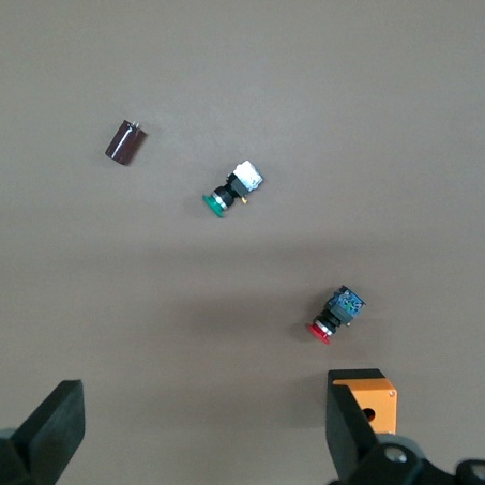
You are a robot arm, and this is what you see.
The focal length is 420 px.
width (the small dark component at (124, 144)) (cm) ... 3.3
